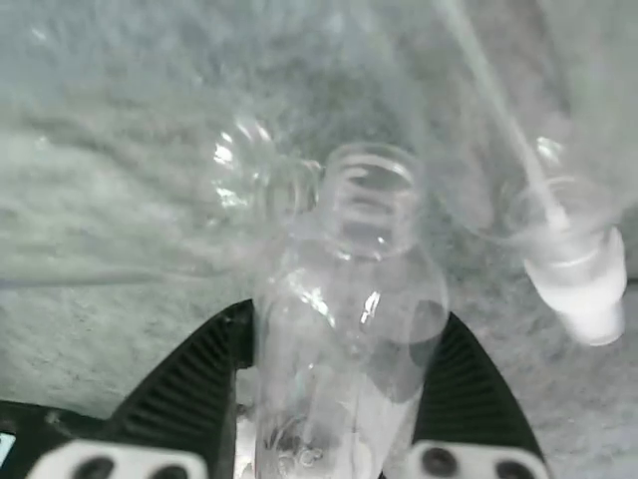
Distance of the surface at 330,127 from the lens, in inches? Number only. 4.4
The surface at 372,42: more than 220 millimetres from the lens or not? No.
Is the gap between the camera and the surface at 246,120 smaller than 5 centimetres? No.
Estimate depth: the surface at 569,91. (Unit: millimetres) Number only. 103
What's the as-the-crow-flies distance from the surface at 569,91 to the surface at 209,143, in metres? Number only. 0.087
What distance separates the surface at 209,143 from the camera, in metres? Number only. 0.116
